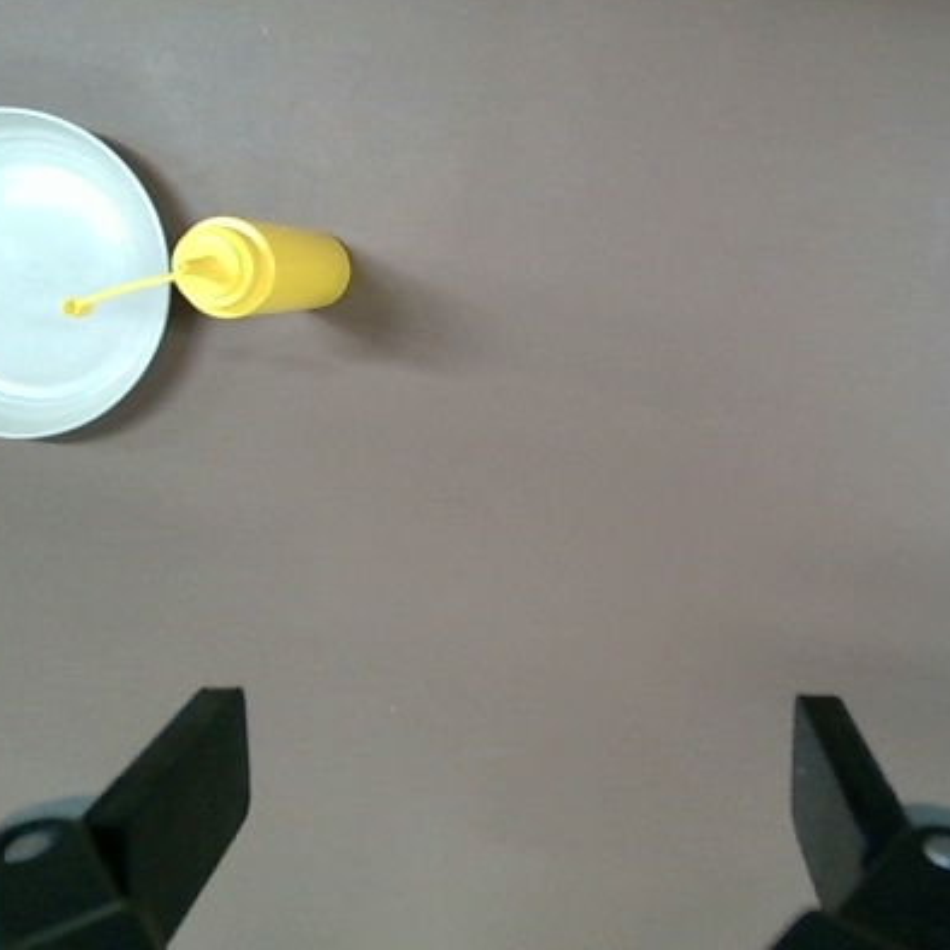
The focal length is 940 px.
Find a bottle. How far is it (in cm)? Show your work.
Location: (264, 264)
Edges: (206, 220), (206, 314)
Apparent span = 314 − 220 = 94 px
Physical span ≈ 4.4 cm
Depth = focal length × physical span ÷ apparent span = 940 × 4.4 ÷ 94 = 44.0 cm
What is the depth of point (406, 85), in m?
0.56
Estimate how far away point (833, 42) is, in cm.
55.2
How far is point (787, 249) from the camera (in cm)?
56.4
